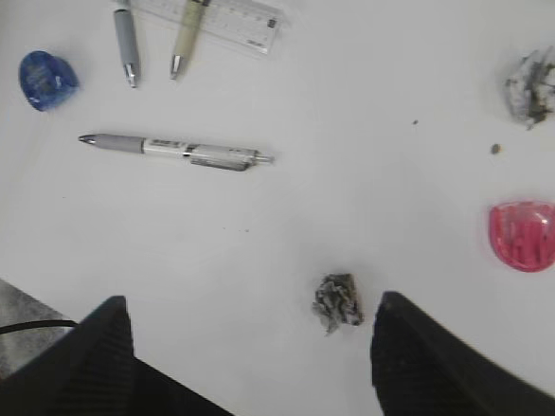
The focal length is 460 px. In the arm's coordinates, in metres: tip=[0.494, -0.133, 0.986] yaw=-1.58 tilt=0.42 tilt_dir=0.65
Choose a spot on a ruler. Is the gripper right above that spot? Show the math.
Ruler: at (246, 23)
Where the gripper would land: (322, 219)
Offset right in the picture ~ -0.054 m
Offset up in the picture ~ 0.134 m
Picture right, in the arm's axes = (cos(yaw), sin(yaw)) = (cos(-1.58), sin(-1.58)) = (-0.009, -1.000)
Picture up, in the arm's axes = (-sin(yaw), cos(yaw)) = (1.000, -0.009)
Move = offset right * picture right + offset up * picture up = -0.054 * (-0.009, -1.000) + 0.134 * (1.000, -0.009) = (0.134, 0.053) m
New position = tip + move = (0.494, -0.133) + (0.134, 0.053) = (0.628, -0.080) m
Distance to move = sqrt(0.134**2 + 0.053**2) = 0.144 m
Lined up (within 0.02 m)? 0.144 >= 0.02, so no
